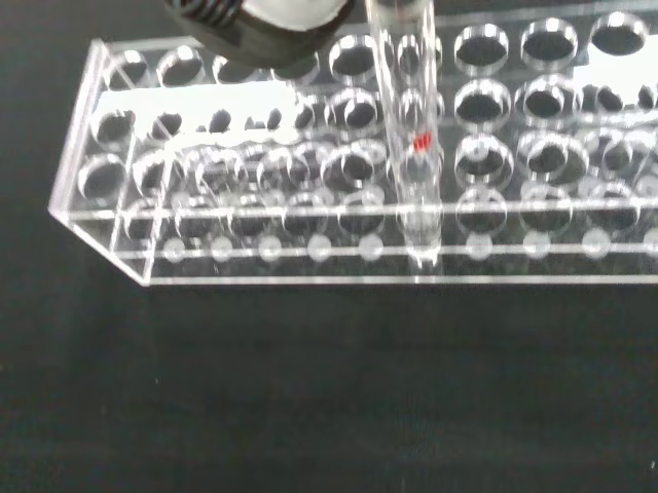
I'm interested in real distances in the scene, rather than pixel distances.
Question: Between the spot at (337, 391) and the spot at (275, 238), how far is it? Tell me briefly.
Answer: About 0.076 metres, straight-line.

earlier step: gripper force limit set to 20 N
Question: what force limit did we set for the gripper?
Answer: The gripper force limit was set to 20 N.

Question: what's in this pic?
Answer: A clear plastic rack with a clear tube bearing a red mark stands on a dark surface, with part of a dark gripper at the top edge.

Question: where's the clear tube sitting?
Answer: It's in one of the holes of the clear rack.

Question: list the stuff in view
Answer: clear rack, clear tube, dark surface, part of the gripper

